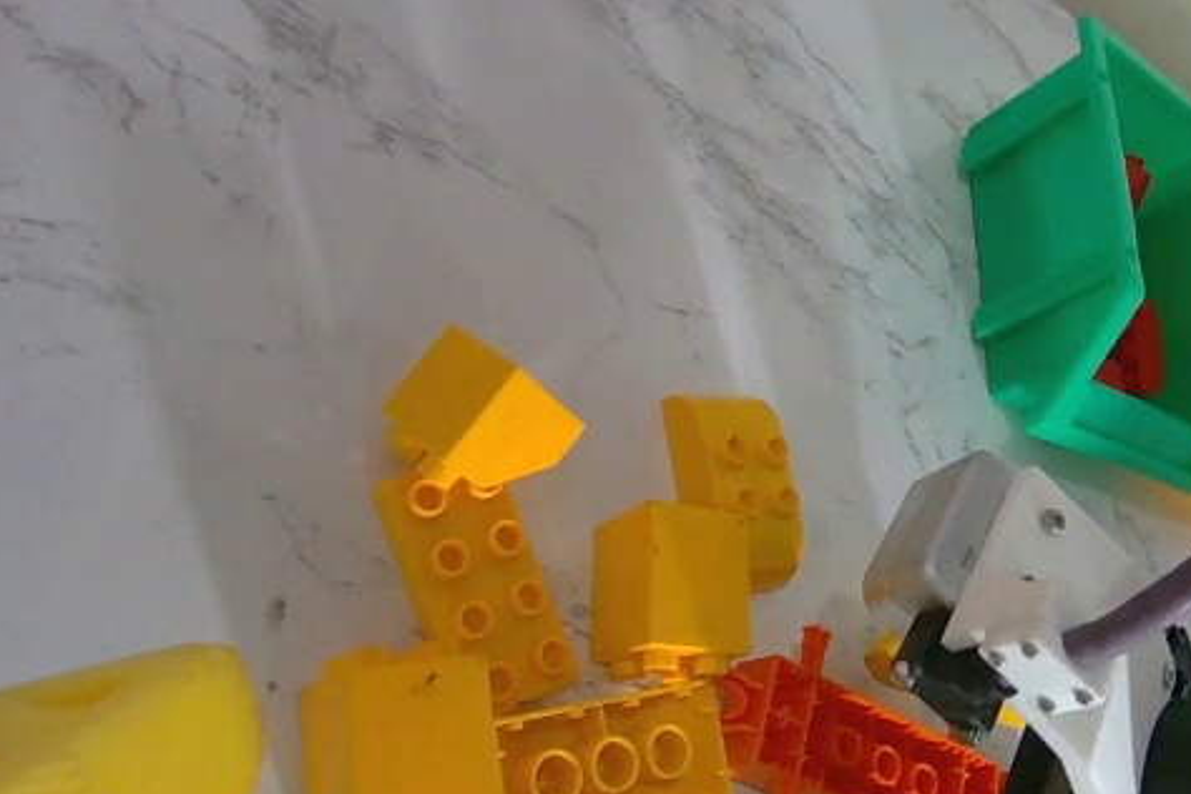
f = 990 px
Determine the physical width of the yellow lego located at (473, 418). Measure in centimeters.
3.9 centimeters
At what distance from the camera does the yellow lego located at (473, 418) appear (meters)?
That's 0.232 meters.
